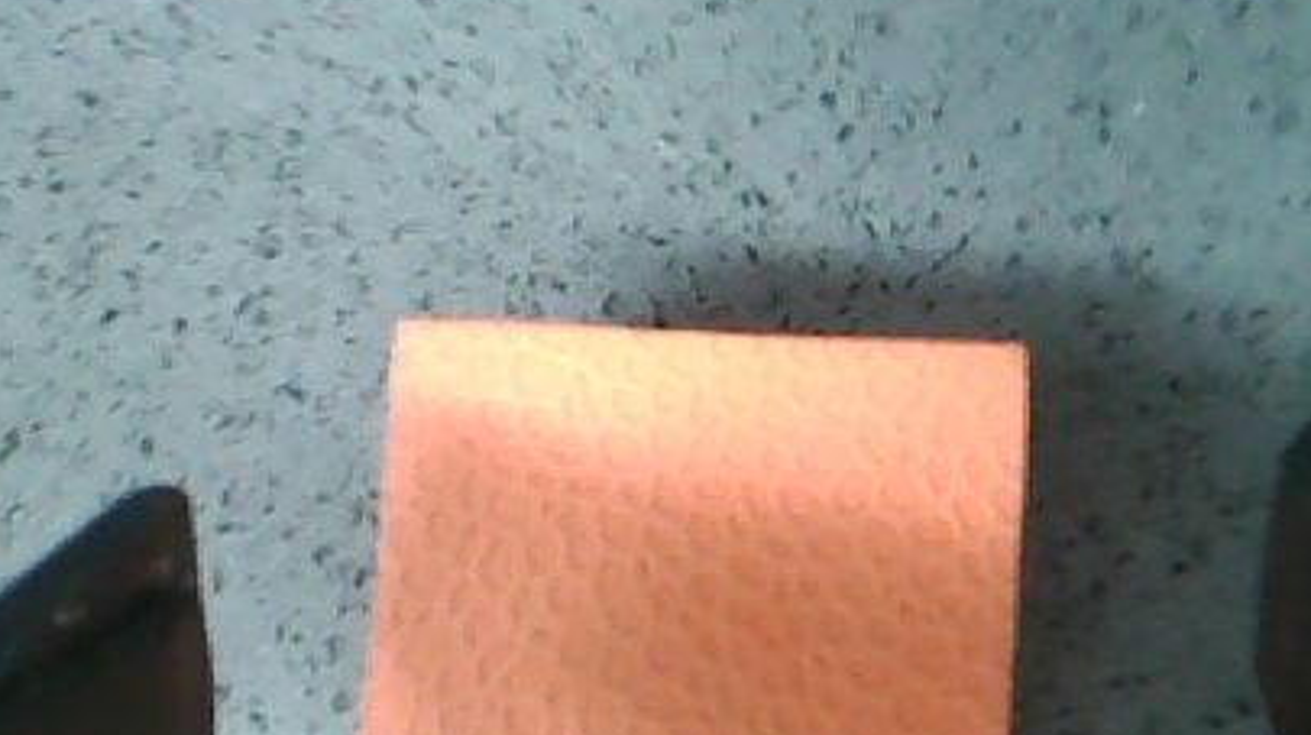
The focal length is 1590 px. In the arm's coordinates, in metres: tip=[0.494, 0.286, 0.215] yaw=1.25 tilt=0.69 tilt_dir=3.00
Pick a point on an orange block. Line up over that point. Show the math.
Orange block: at (691, 710)
Where the gripper would land: (788, 598)
Gap right in the image ≈ -0.009 m
Gap up in the image ≈ -0.009 m
Image right, in the arm's axes = (cos(yaw), sin(yaw)) = (cos(1.25), sin(1.25)) = (0.315, 0.949)
Image up, in the arm's axes = (-sin(yaw), cos(yaw)) = (-0.949, 0.315)
Move = gap right · image right + gap up · image up = -0.009 · (0.315, 0.949) + (-0.009) · (-0.949, 0.315) = (0.006, -0.011) m
Target = tip + move = (0.494, 0.286) + (0.006, -0.011) = (0.500, 0.275) m
Distance to move = √(0.006² + (-0.011)²) = 0.013 m
Lined up already (within 0.02 m)? 0.013 < 0.02, so yes
